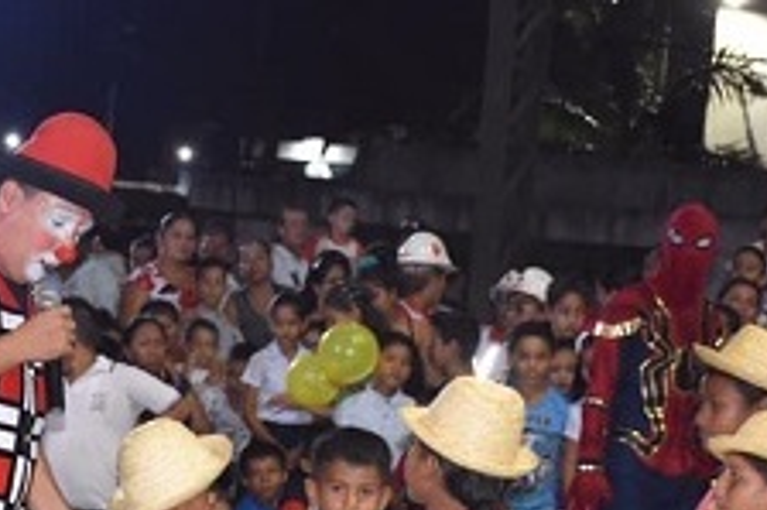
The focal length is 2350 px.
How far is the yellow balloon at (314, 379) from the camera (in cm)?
1028.1
